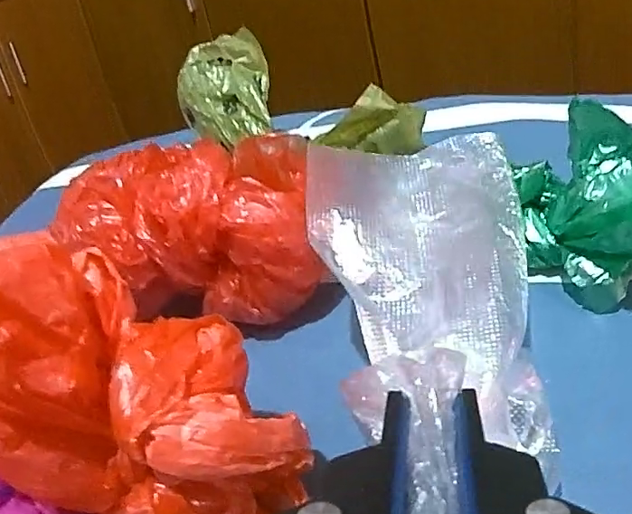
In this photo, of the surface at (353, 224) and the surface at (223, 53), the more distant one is the surface at (223, 53).
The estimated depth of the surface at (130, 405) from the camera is 0.117 m.
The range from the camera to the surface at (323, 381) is 0.201 m.
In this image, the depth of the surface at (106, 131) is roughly 1.385 m.
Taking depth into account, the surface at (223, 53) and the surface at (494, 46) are 0.725 m apart.
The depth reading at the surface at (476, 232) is 0.164 m.
